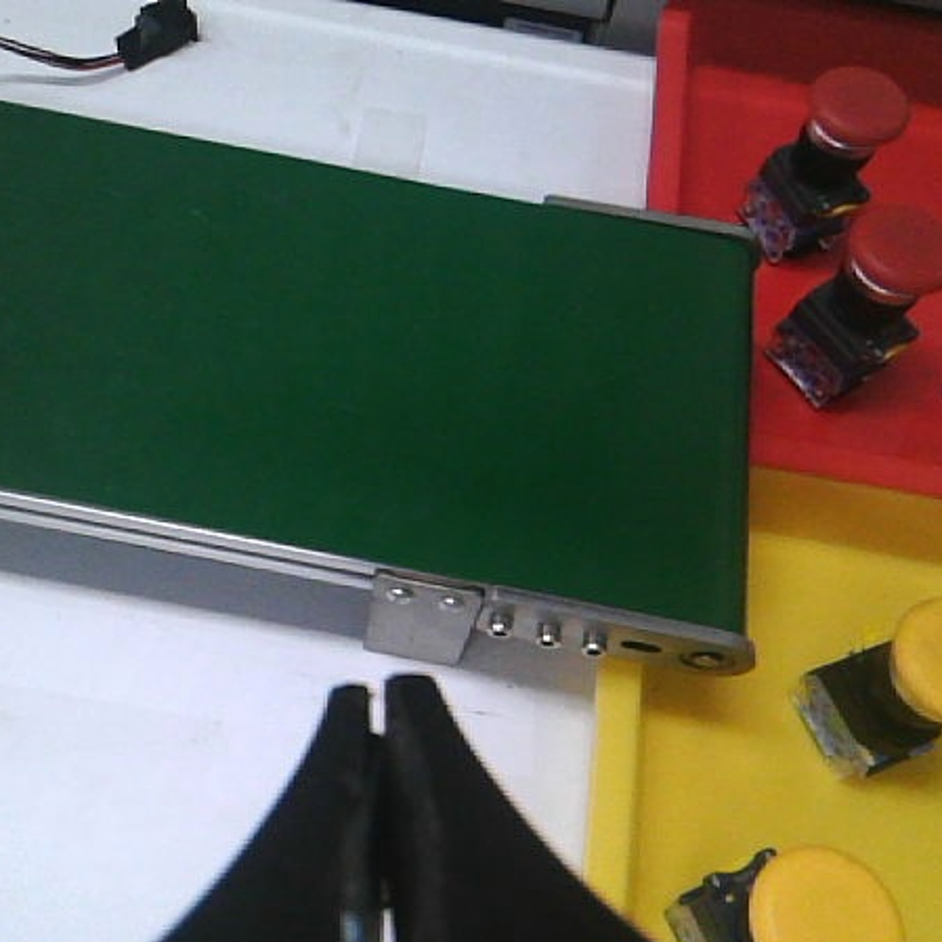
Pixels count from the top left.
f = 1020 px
To slide the red button at <857, 105> to the nearest side edge of the photo, which way should it move, right or left?
=> Right
For 'the gripper does not have the red button at <857, 105> on its ___ side' to be accurate in the camera view, which word goes in the blank, left or right?
=> Left
For a grab at the centre of this view, which way would the grab be too far relative to the yellow button at <825, 922>, right or left?
=> Left
In a depth visualization where nearer surfaces are drawn brighter, which would appear darker, the red button at <857, 105> or the yellow button at <825, 922>?
=> The red button
If a flash went off at the camera, which object would its light reach first, the red button at <857, 105> or the yellow button at <825, 922>?
=> The yellow button
Pulling the yellow button at <825, 922> toward the side edge of the photo it's closest to: left or right?
=> Right
